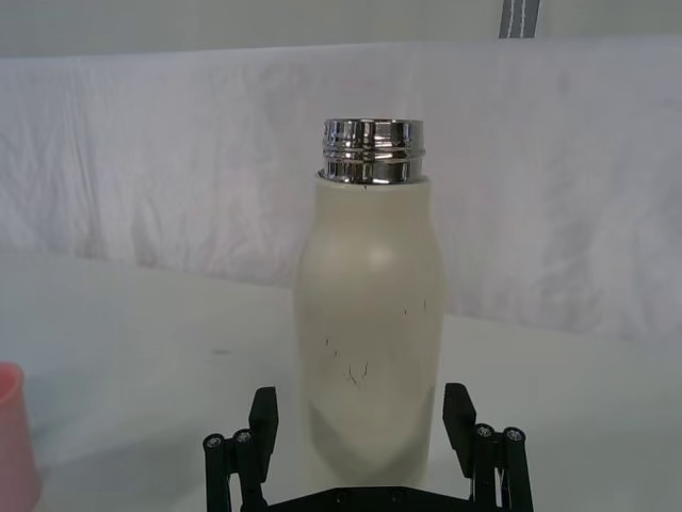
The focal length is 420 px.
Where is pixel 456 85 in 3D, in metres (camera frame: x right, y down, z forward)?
(0.128, -0.203, 0.479)

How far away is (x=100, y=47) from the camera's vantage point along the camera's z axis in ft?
3.022

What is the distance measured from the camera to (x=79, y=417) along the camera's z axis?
0.330 m

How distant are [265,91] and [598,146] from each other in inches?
16.08

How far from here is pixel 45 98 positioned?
26.90 inches

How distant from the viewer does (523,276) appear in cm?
52.1

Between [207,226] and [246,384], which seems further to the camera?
[207,226]

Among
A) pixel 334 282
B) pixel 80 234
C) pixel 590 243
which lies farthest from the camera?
pixel 80 234

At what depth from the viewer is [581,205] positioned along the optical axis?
0.479m

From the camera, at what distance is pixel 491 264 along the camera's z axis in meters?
0.527

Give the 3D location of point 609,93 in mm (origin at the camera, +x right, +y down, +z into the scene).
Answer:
(280, -180, 442)

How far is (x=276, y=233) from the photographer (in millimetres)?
619

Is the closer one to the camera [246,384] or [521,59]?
[246,384]

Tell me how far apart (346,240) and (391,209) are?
0.063ft

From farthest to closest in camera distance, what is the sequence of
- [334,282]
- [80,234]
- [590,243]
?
[80,234] → [590,243] → [334,282]

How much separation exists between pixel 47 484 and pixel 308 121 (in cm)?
45.4

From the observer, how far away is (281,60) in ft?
1.769

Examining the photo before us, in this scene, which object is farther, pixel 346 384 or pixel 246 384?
pixel 246 384

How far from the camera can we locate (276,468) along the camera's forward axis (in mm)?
284

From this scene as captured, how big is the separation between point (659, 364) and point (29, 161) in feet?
3.168

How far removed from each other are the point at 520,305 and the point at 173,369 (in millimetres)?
412

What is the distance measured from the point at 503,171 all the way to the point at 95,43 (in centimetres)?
93.7

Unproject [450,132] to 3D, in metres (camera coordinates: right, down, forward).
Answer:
(0.125, -0.154, 0.496)
